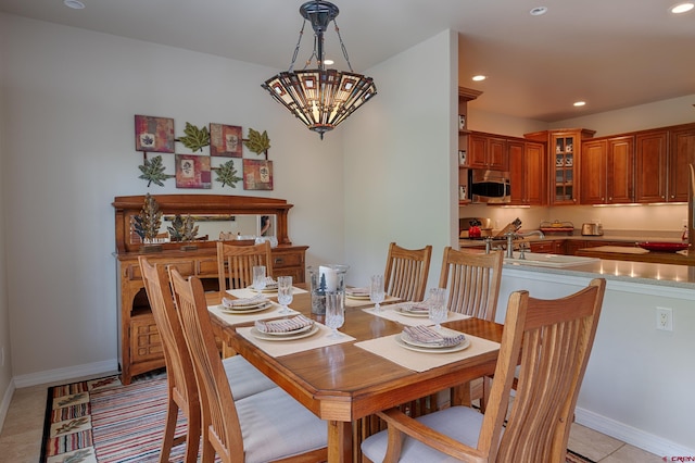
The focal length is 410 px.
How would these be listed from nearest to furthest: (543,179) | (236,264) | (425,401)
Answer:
(425,401) < (236,264) < (543,179)

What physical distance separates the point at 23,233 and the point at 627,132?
726 cm

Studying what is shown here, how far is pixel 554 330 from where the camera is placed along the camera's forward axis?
3.66 ft

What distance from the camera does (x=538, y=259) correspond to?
332 centimetres

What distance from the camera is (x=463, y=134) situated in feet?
13.3

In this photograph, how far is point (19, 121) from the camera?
3.13 meters

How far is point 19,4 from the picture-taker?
2.93m

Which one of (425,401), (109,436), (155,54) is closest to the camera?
(425,401)

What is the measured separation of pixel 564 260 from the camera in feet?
10.5

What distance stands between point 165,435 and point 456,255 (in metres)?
1.83

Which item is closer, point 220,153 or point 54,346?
point 54,346

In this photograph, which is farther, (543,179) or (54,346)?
(543,179)

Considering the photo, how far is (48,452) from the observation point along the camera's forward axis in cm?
227

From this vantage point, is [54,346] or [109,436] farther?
[54,346]

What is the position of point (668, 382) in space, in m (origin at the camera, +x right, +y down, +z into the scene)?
(1.75, 0.82, 2.25)

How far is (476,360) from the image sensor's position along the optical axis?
1453 mm

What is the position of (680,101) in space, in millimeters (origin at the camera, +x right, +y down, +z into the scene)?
(4404, -1717, 5457)

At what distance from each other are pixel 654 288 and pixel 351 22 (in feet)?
8.93

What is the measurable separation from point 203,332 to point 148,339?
7.40 feet

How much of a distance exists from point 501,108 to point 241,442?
5805 millimetres

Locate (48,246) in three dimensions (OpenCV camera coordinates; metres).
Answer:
(-2.36, 0.12, 3.26)

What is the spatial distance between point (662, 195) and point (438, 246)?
3882 mm

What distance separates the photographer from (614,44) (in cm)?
364
